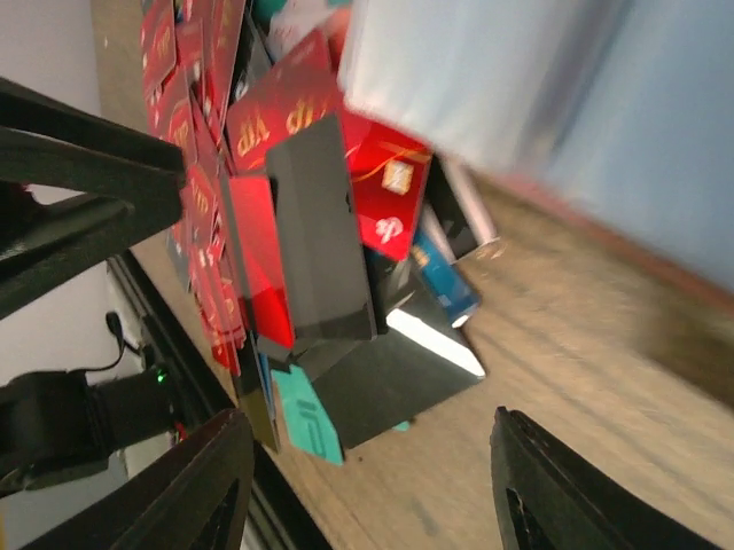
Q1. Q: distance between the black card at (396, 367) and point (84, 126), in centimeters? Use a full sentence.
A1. The black card at (396, 367) and point (84, 126) are 14 centimeters apart.

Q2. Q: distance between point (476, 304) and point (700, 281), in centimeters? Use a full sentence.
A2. Point (476, 304) and point (700, 281) are 6 centimeters apart.

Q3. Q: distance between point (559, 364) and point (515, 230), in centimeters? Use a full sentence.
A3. Point (559, 364) and point (515, 230) are 4 centimeters apart.

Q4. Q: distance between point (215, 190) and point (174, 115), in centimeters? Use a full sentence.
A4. Point (215, 190) and point (174, 115) are 7 centimeters apart.

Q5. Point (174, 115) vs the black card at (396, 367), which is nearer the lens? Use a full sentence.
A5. Of point (174, 115) and the black card at (396, 367), the lower depth value goes to the black card at (396, 367).

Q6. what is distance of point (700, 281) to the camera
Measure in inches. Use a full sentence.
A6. The distance between the lens and point (700, 281) is 4 inches.

